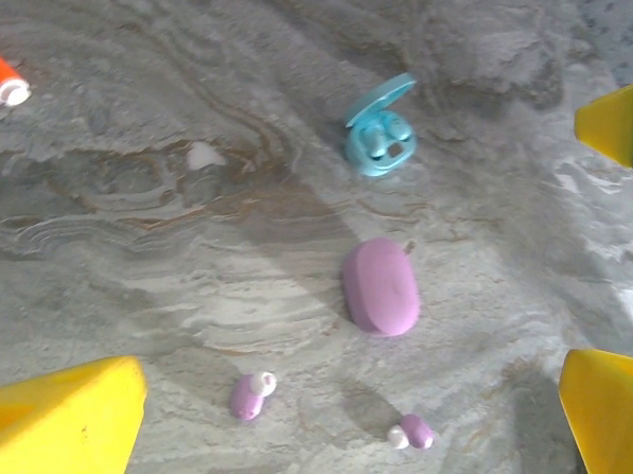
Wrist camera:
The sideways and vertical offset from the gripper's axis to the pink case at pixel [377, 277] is 1.7 cm to the right and 6.5 cm down.
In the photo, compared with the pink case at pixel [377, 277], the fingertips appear lower.
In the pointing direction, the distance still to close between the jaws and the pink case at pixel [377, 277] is 13.9 cm.
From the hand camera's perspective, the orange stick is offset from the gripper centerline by 4.3 cm up.
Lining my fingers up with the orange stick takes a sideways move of 16.0 cm to the left.
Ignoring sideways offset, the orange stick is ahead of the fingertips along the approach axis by 13.4 cm.
